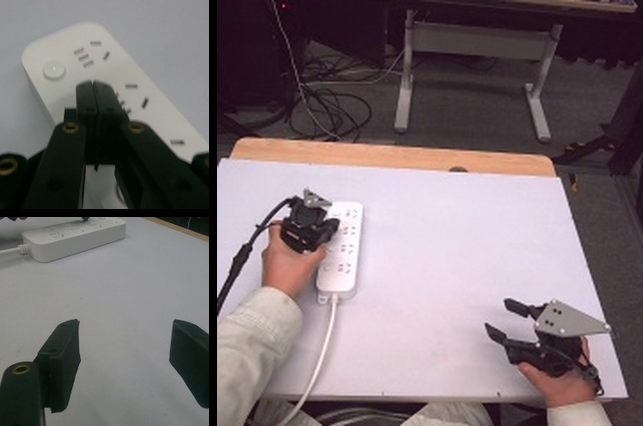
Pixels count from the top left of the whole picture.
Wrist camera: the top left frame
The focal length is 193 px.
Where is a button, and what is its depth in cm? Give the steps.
Pixel: (54, 70)
Endpoints: (42, 70), (65, 70)
Size in pixels = 65 - 42 = 23 px
Physical size ~ 1.5 cm
Distance = focal length * physical size / size in pixels = 193 * 1.5 / 23 = 12.6 cm
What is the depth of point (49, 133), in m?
0.14
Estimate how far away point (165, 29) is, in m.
0.19
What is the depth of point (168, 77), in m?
0.16
